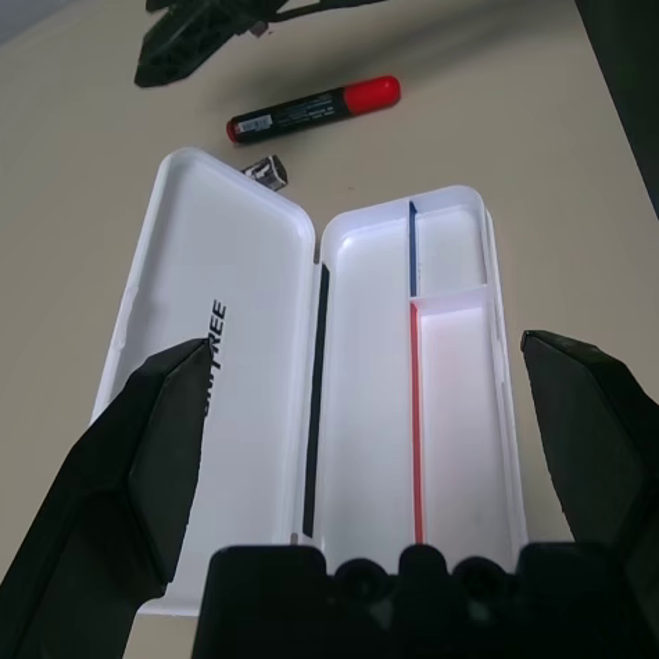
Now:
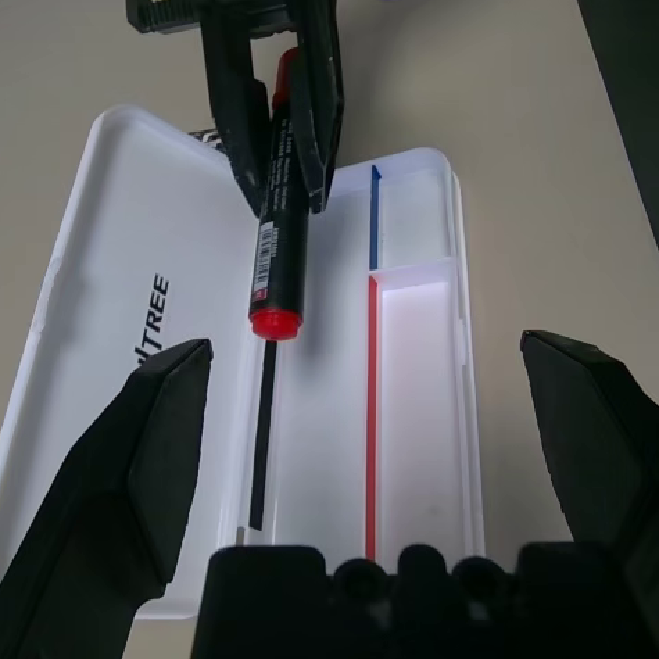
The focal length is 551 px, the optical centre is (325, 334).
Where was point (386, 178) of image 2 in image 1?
[422, 213]
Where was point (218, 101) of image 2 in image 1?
moved
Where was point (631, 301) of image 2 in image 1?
[657, 324]
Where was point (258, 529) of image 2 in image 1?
[310, 535]
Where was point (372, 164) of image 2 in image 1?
[409, 200]
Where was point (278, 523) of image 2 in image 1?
[327, 530]
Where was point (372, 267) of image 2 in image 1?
[412, 294]
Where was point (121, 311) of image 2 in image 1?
[186, 332]
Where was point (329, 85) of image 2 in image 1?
moved
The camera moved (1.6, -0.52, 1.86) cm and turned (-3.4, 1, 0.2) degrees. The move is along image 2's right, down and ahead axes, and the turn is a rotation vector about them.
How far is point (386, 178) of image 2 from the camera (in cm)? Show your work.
In image 1: (422, 213)
Lens distortion: small
Without the rotation = (422, 213) rotated by (3.4, -1, -0.2) degrees = (413, 178)
Parallax in x = 413 - 386 = 27 px
Pixels from centre = 413 - 325 = 88 px
Depth = (focal length * move right - pixels from centre * move ahead) / parallax = (551 * 1.6 - 88 * 1.86) / 27 = (881.6 - 163.68) / 27 = 717.92 / 27 = 26.6 cm
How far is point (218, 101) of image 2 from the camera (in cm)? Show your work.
In image 1: it moved, so can't triangulate
Depth ~ 19.7 cm
